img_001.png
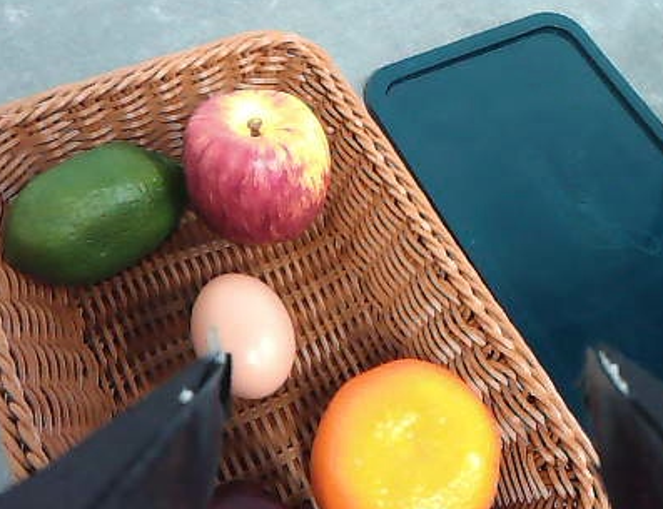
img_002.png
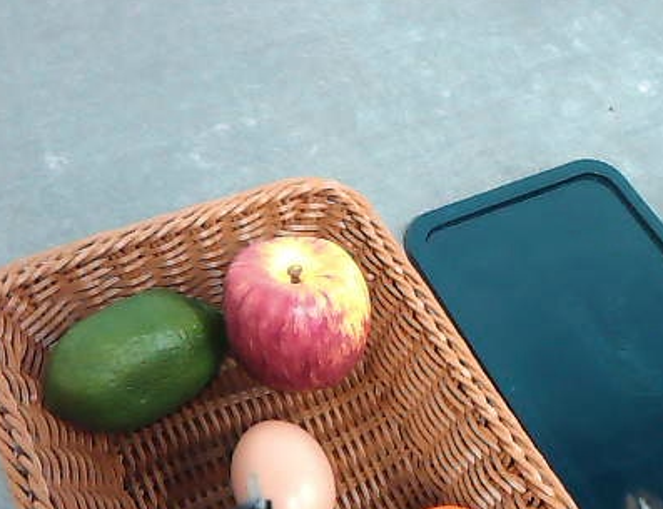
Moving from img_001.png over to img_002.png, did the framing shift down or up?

up

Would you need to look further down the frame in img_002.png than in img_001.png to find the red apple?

yes

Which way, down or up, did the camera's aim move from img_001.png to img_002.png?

up

